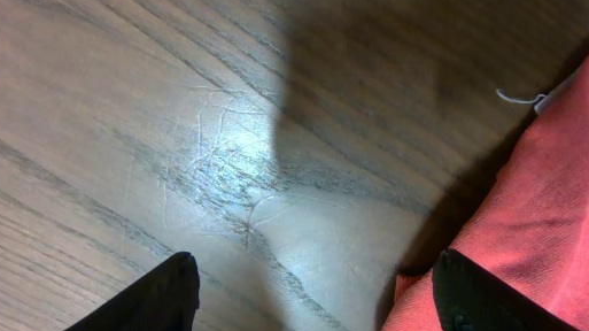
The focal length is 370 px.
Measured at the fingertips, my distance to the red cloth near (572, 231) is 10.3cm.
